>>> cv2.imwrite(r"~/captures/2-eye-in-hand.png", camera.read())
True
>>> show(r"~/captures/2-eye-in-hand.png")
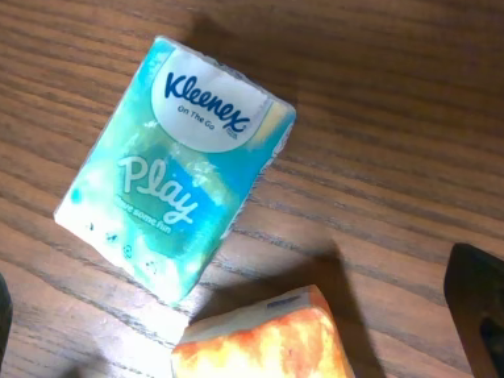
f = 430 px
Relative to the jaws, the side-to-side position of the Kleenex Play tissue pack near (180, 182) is 1.1 cm to the left.
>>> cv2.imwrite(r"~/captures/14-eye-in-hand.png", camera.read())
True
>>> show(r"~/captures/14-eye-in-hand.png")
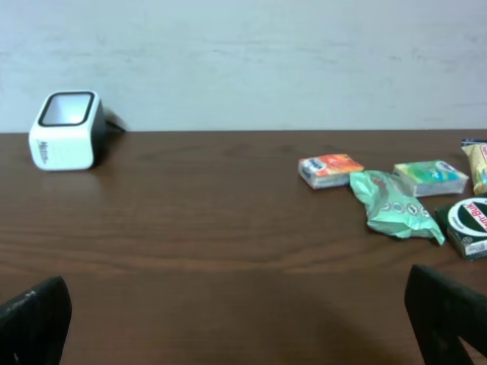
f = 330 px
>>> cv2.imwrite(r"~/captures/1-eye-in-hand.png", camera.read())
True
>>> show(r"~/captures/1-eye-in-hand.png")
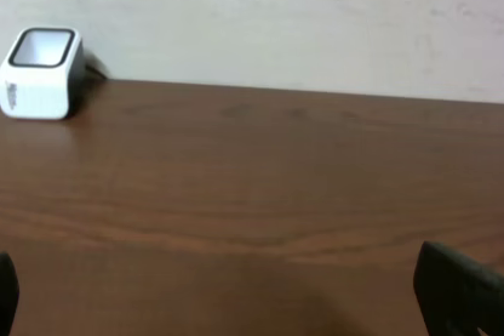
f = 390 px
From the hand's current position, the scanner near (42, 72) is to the left.
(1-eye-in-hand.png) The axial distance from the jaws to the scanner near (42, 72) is 39.3 cm.
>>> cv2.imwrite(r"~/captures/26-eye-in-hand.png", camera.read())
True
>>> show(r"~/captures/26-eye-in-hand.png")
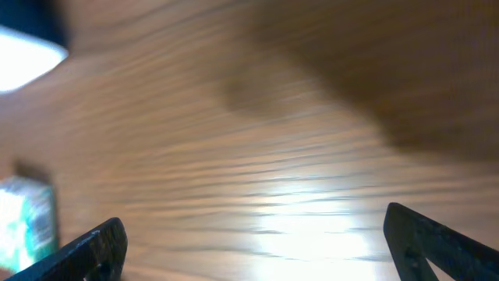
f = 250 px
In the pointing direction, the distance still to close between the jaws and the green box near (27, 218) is 8.4 cm.
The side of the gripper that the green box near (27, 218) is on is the left.
